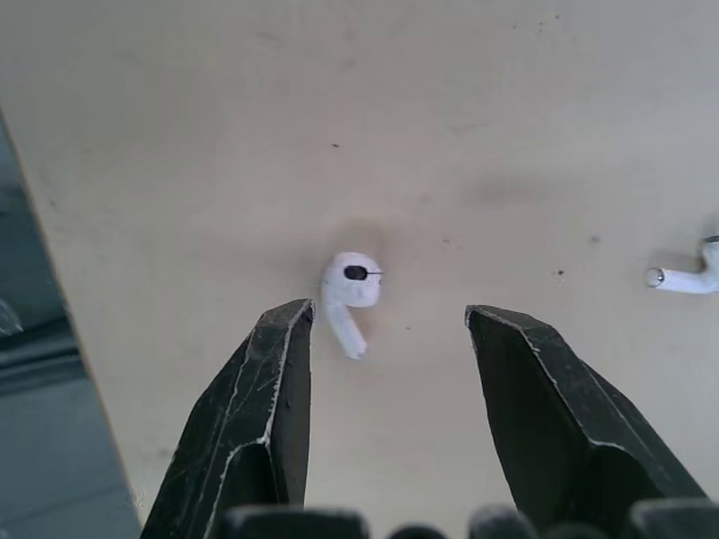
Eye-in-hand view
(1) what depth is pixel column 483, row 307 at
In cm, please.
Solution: 9.9 centimeters
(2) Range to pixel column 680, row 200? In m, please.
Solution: 0.125 meters
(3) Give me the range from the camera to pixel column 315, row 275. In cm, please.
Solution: 12.2 centimeters
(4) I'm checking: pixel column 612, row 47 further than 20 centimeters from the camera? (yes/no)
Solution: No
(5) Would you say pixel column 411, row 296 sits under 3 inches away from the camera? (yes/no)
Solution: No
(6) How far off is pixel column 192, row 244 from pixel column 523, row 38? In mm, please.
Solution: 101 millimeters
